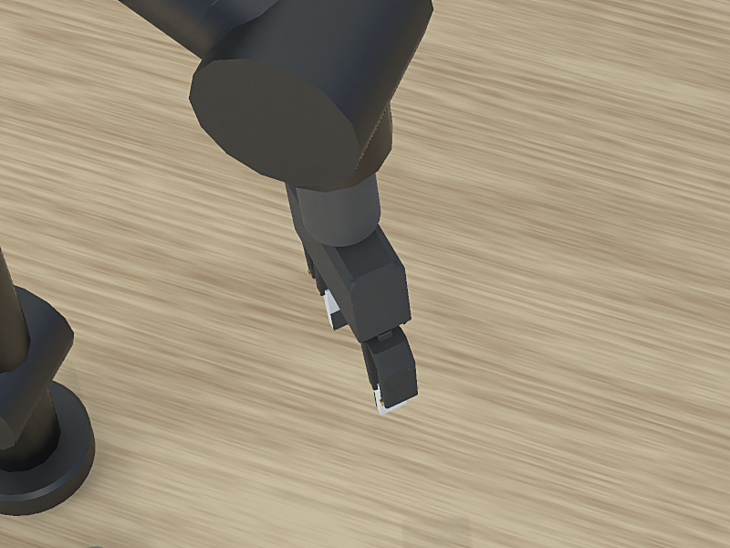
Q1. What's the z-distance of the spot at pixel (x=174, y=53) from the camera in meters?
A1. From the viewpoint of this photo, the spot at pixel (x=174, y=53) is 1.72 metres away.

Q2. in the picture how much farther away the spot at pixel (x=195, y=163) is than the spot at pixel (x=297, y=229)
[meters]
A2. Behind the spot at pixel (x=297, y=229), at a greater camera distance, sits the spot at pixel (x=195, y=163), by 0.61 metres.

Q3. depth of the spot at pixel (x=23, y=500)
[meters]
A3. Measured from the camera, the spot at pixel (x=23, y=500) is 1.41 metres away.

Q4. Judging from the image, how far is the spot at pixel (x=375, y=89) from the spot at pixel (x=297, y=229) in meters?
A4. Between the spot at pixel (x=375, y=89) and the spot at pixel (x=297, y=229), the distance is 0.22 metres.

